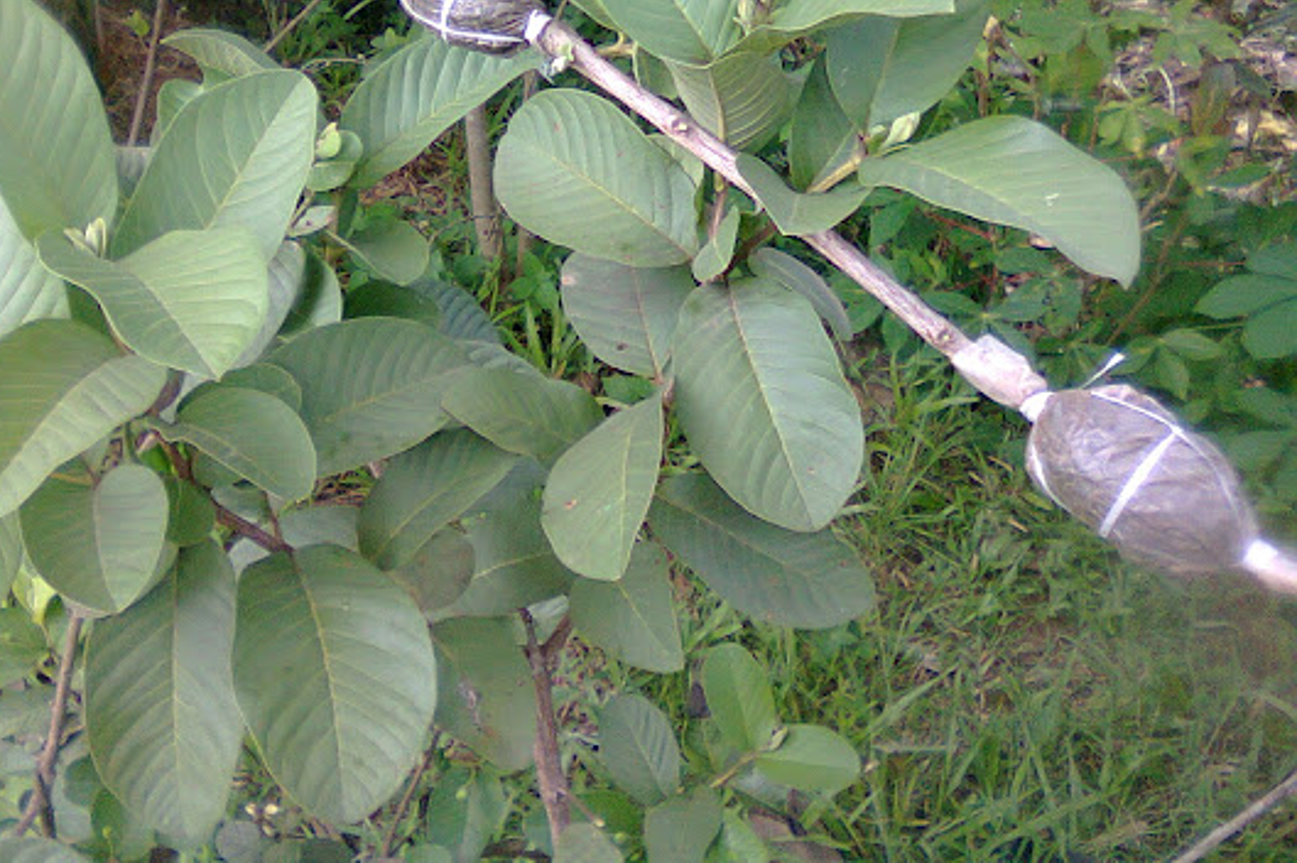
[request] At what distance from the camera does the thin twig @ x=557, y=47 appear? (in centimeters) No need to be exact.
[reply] 66 centimetres
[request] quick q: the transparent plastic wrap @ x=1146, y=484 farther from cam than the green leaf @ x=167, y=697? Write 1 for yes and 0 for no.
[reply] 0
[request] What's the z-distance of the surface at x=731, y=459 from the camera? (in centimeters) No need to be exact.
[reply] 61 centimetres
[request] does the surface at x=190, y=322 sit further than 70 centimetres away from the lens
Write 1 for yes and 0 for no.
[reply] 0
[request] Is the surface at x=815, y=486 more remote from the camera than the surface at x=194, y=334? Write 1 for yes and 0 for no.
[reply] 1
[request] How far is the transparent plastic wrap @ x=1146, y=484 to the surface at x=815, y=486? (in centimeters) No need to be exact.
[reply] 13 centimetres
